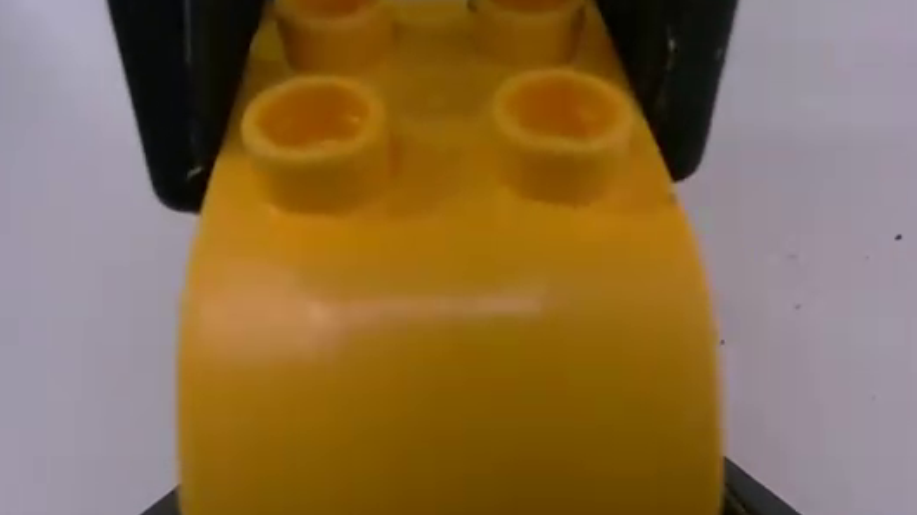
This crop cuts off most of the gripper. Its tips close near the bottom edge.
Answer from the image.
[request] Could you estimate how far the rounded block near (446, 319) is from the fingertips of the gripper in centimetres?
[reply] Estimated at 5.9cm.
